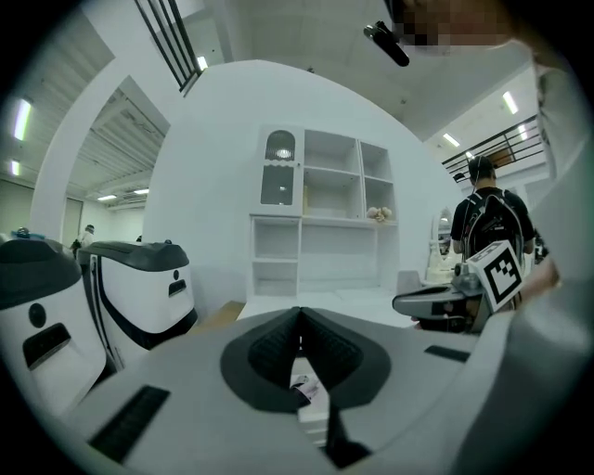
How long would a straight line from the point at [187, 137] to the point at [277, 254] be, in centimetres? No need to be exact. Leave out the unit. 141
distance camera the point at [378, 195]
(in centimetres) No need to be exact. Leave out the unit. 101
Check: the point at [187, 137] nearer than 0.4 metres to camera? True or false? false
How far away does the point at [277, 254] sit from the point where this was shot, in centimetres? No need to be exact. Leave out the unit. 99
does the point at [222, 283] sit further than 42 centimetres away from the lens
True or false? true
